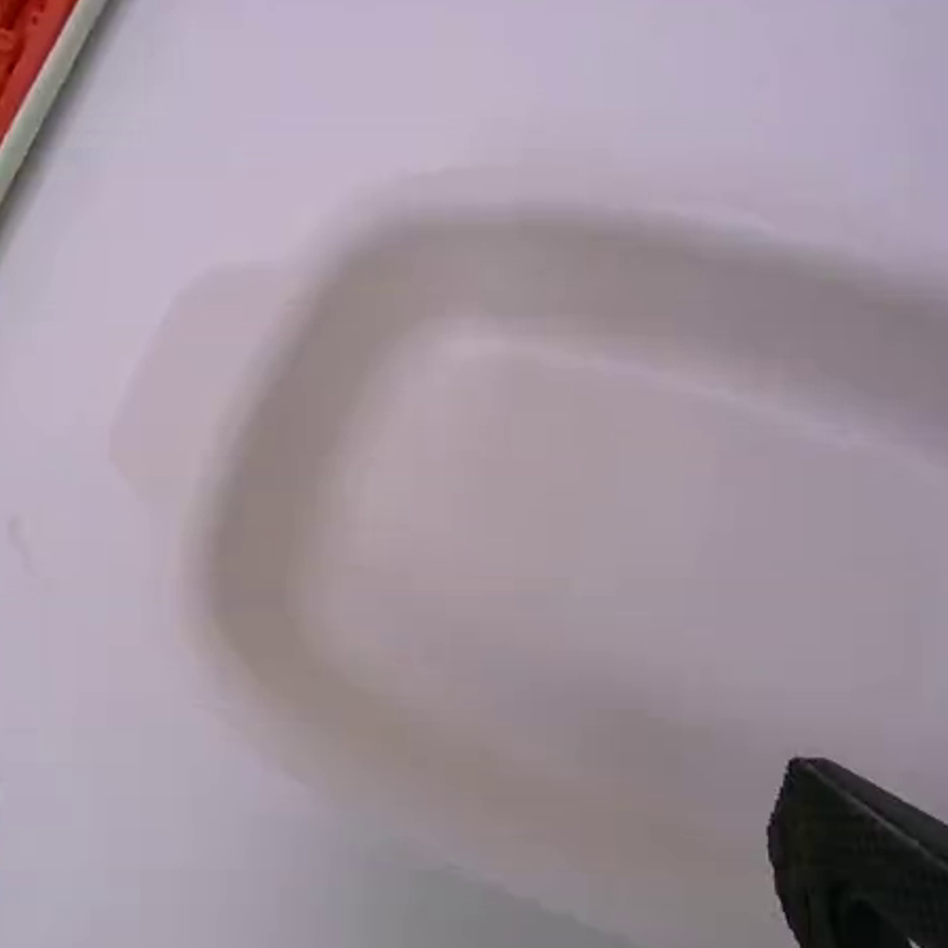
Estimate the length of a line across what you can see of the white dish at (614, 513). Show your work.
Physical size ≈ 15.1 cm
Opposite edges: (552, 903), (733, 235)
Apparent size = √((733 - 552)² + (903 - 235)²) = 692 px
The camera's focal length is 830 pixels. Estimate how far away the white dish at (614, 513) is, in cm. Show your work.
Distance = focal length × physical size / apparent size = 830 × 15.1 / 692 = 18.1 cm
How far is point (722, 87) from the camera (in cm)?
23.4
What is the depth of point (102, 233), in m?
0.26
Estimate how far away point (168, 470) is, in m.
0.23
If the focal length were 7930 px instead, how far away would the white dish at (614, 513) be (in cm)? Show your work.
Distance = focal length × physical size / apparent size = 7930 × 15.1 / 692 = 173.0 cm
